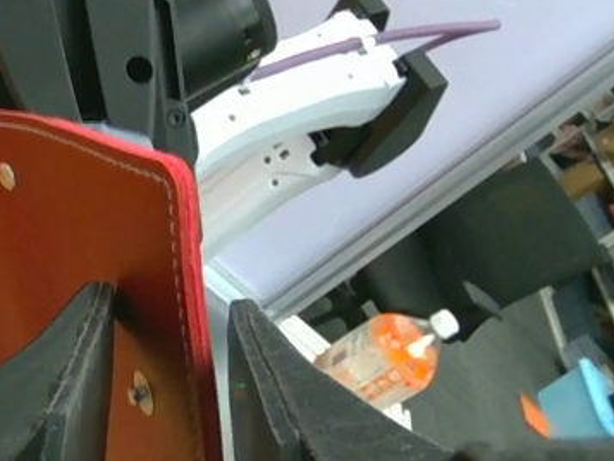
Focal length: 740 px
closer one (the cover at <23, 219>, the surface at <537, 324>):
cover at <23, 219>
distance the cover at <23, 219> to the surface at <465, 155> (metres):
0.80
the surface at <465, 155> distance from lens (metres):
0.91
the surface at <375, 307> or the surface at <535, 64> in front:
surface at <535, 64>
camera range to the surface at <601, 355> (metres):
4.89
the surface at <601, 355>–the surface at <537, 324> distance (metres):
0.46
